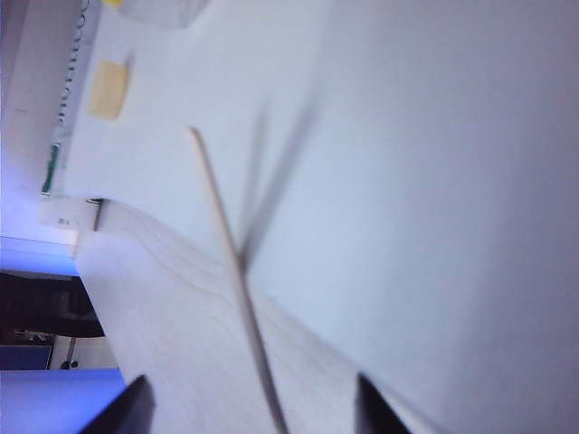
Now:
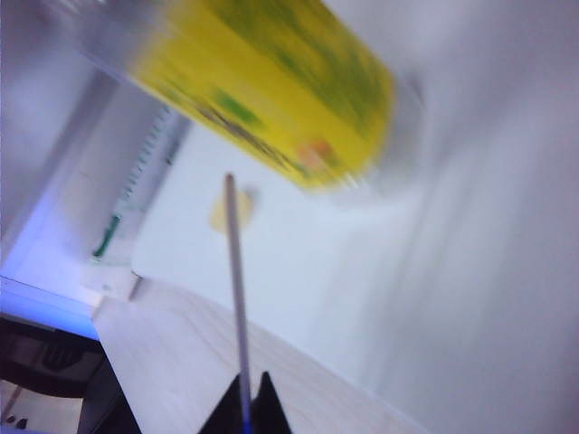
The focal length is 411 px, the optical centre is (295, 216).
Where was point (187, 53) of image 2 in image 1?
out of view
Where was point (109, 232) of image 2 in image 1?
[52, 164]
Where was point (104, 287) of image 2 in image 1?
[61, 220]
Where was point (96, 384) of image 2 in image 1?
hidden
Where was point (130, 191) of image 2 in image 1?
[62, 115]
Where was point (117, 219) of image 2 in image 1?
[56, 148]
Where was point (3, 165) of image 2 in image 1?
out of view
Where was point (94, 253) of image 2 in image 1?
[42, 189]
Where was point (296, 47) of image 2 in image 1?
out of view
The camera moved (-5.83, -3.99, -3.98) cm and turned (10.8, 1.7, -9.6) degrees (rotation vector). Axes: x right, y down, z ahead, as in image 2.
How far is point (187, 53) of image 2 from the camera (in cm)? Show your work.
Match in image 1: out of view, so can't triangulate
Depth: about 12.3 cm
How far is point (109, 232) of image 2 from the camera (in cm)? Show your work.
Match in image 1: (52, 164)
Lens distortion: small
Corrected for the turn = (52, 164) rotated by (-10.8, -1.7, 9.6) degrees = (45, 200)
Shift in x = 45 - 109 = -64 px
Pixels from centre = 45 - 295 = -250 px
Depth = (focal length * move right - pixels from centre * move ahead) / shift = (411 * (-5.83) - (-250) * (-3.98)) / (-64) = (-2396.13 - 995) / (-64) = -3391.13 / (-64) = 53.0 cm
